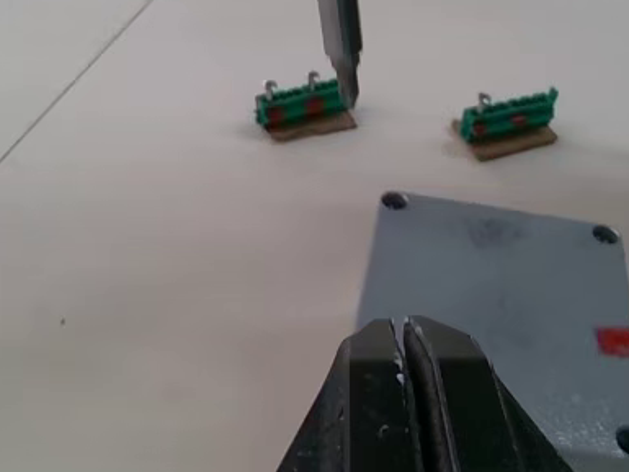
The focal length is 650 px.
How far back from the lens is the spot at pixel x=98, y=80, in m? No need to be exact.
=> 0.34 metres
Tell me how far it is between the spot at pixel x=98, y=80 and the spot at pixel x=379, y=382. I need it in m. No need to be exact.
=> 0.31 metres
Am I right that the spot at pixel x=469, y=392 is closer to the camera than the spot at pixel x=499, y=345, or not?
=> yes
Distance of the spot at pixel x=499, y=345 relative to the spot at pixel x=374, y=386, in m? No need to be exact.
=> 0.09 metres
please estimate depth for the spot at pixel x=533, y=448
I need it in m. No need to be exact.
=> 0.06 metres
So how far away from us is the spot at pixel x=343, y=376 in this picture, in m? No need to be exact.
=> 0.07 metres
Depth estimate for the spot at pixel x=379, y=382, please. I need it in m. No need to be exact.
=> 0.07 metres
